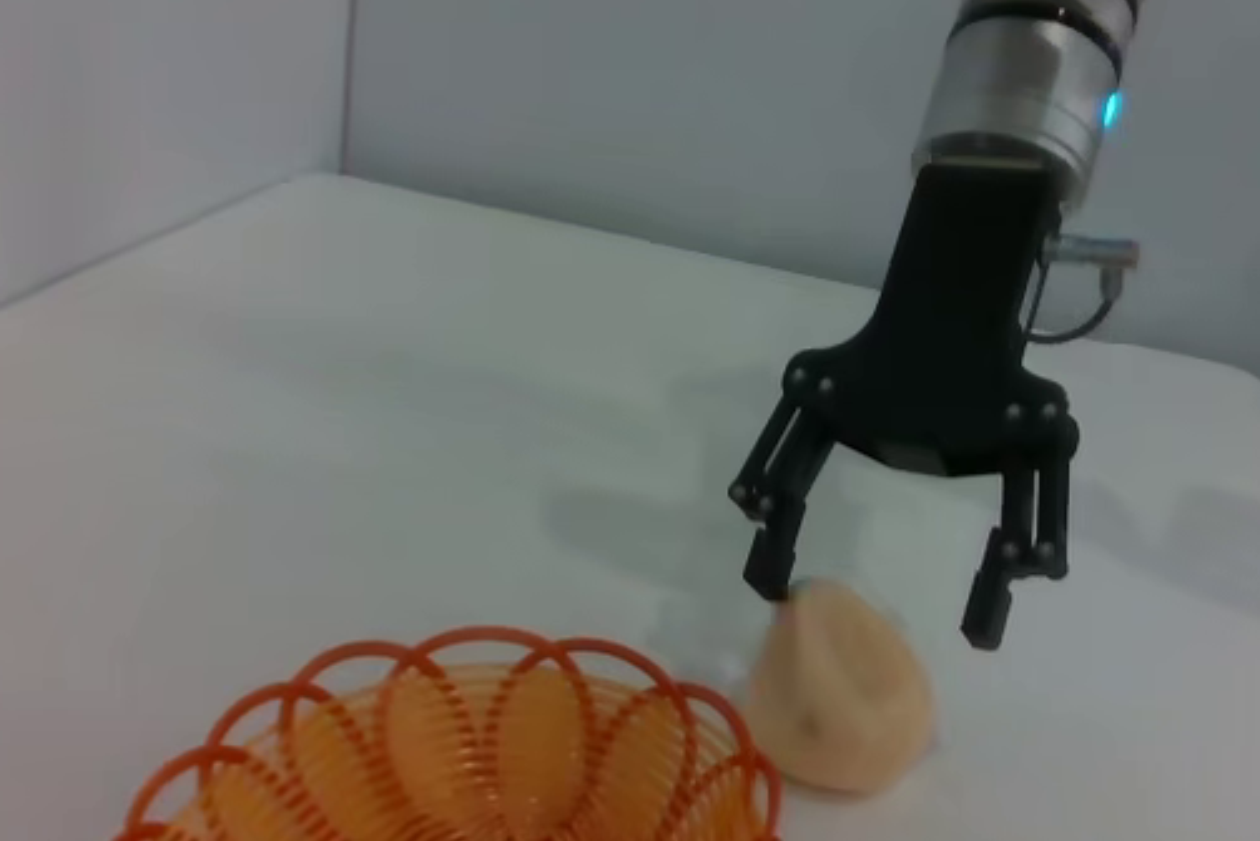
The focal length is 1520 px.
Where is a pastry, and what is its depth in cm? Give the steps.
Pixel: (842, 686)
Opposite edges: (766, 627), (908, 769)
Size in pixels = √((908 − 766)² + (769 − 627)²) = 201 px
Physical size ≈ 6.0 cm
Distance = focal length × physical size ÷ size in pixels = 1520 × 6.0 ÷ 201 = 45.4 cm
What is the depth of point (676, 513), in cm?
60.5
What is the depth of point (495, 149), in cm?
94.3
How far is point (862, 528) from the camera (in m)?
0.62
